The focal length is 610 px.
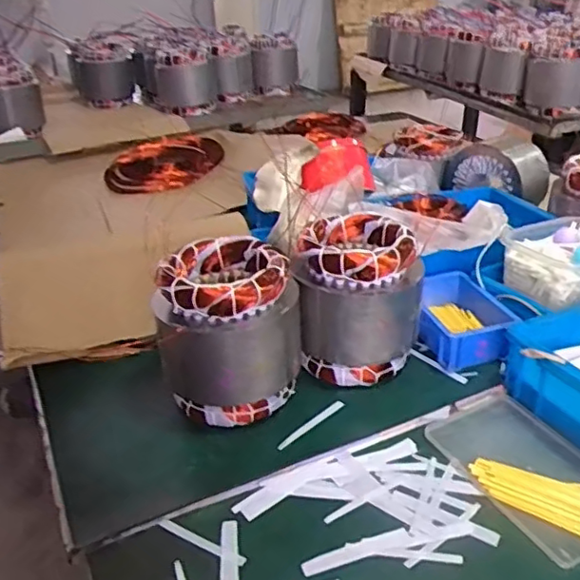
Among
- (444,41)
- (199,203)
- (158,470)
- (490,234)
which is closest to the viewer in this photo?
(158,470)

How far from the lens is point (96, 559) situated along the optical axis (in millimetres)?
532

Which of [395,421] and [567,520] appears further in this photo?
[395,421]

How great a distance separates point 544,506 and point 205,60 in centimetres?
149.2

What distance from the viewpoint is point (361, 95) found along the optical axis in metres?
2.465

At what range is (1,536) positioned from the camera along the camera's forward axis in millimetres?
1609

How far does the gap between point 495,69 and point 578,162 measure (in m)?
0.942

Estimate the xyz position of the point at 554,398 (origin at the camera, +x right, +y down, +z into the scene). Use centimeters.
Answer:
(27.3, 11.2, 63.0)

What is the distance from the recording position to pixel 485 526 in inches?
21.56

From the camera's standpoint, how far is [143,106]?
200.9cm

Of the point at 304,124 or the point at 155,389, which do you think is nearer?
the point at 155,389

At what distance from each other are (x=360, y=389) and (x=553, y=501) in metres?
0.230

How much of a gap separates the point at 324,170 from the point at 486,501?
1.964 feet

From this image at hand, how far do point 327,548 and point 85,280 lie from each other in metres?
0.713

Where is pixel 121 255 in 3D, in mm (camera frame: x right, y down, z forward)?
(-298, -61, 1081)

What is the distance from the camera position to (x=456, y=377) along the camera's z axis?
71.7cm

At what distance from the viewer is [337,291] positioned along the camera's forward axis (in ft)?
2.198

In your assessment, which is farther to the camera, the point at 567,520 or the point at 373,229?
the point at 373,229

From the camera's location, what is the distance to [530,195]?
105.5 cm

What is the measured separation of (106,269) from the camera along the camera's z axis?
107.6 centimetres

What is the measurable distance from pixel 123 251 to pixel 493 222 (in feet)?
2.047

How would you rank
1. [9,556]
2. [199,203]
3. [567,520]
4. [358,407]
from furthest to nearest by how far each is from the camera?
[9,556]
[199,203]
[358,407]
[567,520]

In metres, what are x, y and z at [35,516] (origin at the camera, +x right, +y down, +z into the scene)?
(-0.678, 0.605, 1.631)
